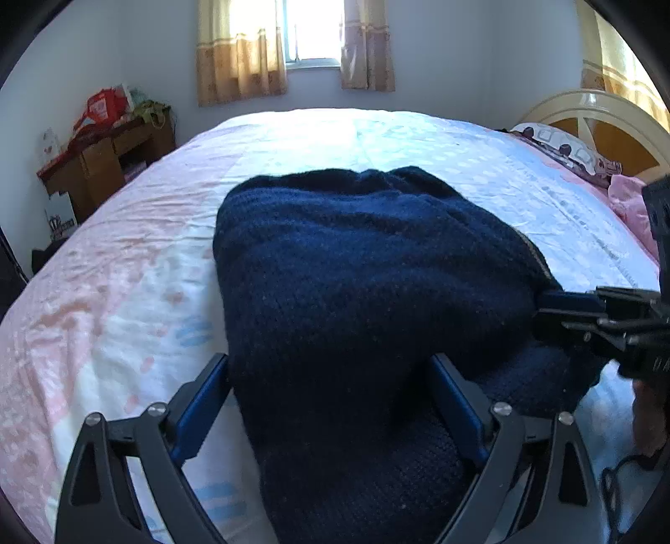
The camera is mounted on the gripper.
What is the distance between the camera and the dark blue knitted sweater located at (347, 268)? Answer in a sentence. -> By my estimate, the dark blue knitted sweater located at (347, 268) is 117mm from the camera.
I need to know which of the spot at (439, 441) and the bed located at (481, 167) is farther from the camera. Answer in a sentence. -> When the spot at (439, 441) and the bed located at (481, 167) are compared by camera distance, the farther is the bed located at (481, 167).
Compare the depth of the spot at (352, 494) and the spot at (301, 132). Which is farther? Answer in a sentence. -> Measured from the camera, the farther of the spot at (352, 494) and the spot at (301, 132) is the spot at (301, 132).
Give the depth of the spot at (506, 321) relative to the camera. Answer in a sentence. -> The spot at (506, 321) has a depth from the camera of 104mm.
